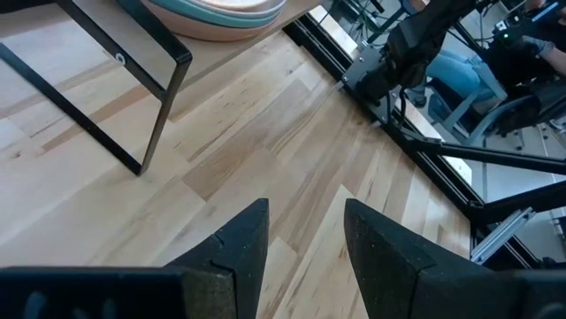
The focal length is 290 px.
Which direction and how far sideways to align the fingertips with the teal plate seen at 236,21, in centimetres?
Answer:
4.5 centimetres to the left.
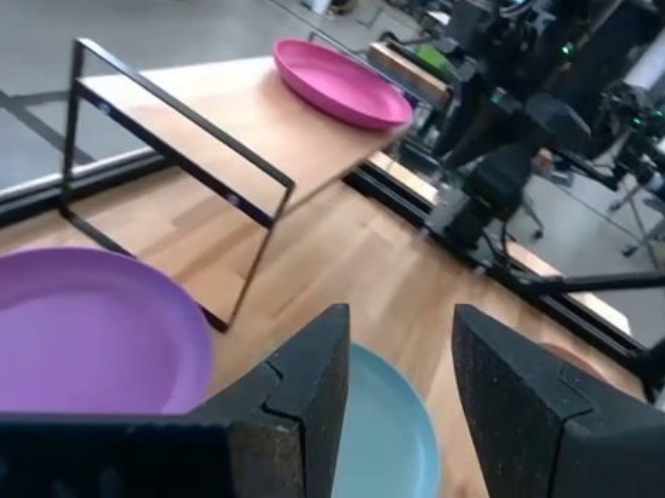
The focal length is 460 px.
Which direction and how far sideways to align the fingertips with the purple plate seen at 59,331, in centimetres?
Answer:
24.8 centimetres to the left.
